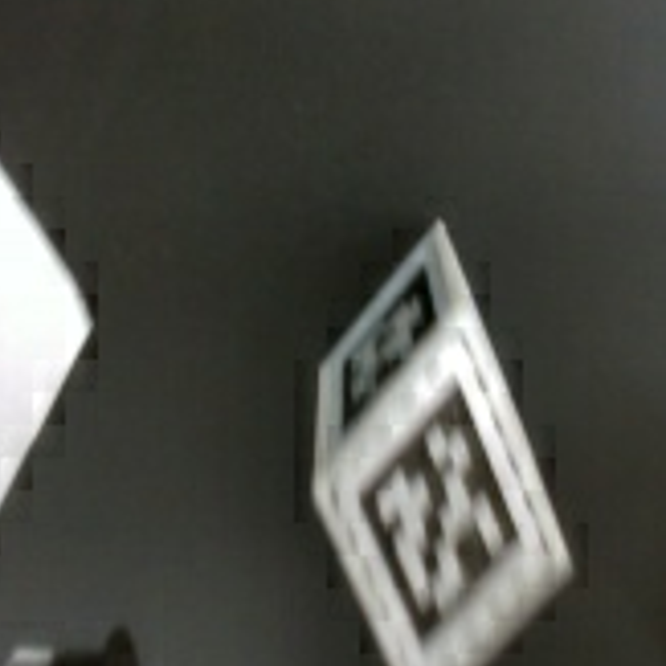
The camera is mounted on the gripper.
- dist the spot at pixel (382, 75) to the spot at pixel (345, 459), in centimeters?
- 4.4 centimeters
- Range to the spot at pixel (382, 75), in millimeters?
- 123 millimeters
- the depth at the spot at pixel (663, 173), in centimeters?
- 12.5 centimeters
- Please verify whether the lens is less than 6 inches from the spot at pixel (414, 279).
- yes
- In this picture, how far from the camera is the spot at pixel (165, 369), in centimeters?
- 13.3 centimeters
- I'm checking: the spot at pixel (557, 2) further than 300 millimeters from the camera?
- no
